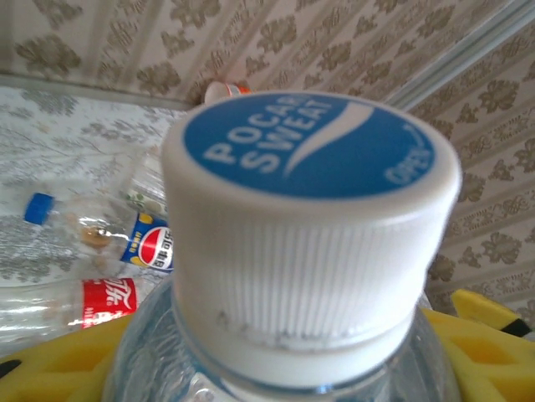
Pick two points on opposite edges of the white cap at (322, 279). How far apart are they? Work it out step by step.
Real span: about 6.8 cm
Opposite edges: (304, 92), (332, 382)
Span in the image = sqrt((332 - 304)^2 + (382 - 92)^2) = 291 px
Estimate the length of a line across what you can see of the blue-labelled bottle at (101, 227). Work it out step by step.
Real span: about 7.4 cm
Opposite edges: (95, 256), (108, 197)
Span in the image = sqrt((108 - 95)^2 + (256 - 197)^2) = 60 px
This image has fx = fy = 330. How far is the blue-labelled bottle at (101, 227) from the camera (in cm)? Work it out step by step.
Depth = focal length * real span / span in the image = 330 * 7.4 / 60 = 40.7 cm
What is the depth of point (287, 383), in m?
0.066
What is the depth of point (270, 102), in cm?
8.0
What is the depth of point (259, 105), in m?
0.078
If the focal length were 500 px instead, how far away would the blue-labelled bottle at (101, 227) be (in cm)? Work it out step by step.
Depth = focal length * real span / span in the image = 500 * 7.4 / 60 = 61.7 cm
